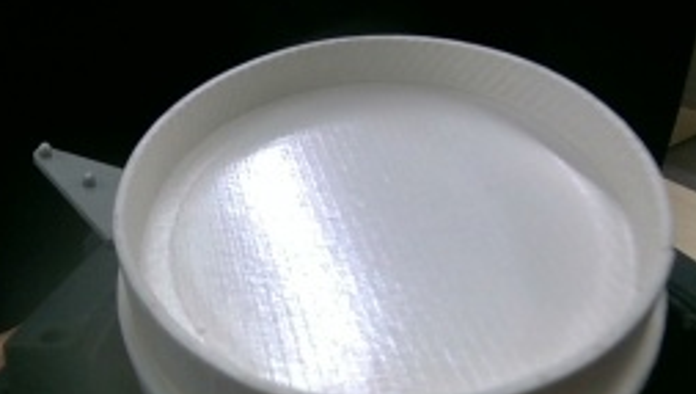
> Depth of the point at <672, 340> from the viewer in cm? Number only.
7.7
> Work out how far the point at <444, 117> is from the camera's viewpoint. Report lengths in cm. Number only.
9.1
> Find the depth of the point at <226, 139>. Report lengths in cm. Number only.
8.9
